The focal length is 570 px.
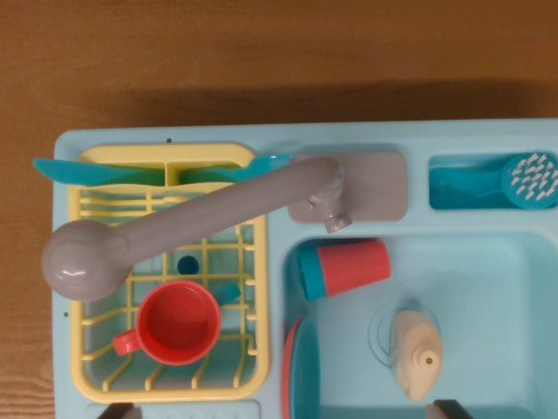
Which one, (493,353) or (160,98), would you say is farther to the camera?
(160,98)

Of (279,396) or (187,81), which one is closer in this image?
(279,396)

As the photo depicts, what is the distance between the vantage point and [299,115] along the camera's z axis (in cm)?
51.9

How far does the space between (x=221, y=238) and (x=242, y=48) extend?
17.9cm

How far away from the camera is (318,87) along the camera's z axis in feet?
1.705

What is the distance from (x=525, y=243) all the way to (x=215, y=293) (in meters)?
0.243

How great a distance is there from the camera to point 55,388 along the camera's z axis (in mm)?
412

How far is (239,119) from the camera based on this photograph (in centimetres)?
52.1

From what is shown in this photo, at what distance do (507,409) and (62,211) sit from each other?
38.4 centimetres

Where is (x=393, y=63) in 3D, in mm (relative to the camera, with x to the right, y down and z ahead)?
(103, -132, 517)

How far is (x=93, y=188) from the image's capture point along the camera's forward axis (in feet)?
1.376

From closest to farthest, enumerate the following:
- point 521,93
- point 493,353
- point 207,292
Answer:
1. point 207,292
2. point 493,353
3. point 521,93

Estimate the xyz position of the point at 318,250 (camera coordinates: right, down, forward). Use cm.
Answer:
(3.1, 3.2, 44.3)

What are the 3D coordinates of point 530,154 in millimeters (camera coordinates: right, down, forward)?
(178, -39, 406)

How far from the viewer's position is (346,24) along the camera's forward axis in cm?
52.0

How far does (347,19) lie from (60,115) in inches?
10.87

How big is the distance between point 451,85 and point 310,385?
28.9 cm

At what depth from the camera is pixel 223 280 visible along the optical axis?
1.546 feet

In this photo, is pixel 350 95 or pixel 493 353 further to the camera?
pixel 350 95

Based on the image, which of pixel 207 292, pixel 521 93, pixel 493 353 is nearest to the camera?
pixel 207 292

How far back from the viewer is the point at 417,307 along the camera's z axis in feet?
1.552

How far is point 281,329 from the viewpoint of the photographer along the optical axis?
414 mm

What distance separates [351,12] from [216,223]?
347 millimetres
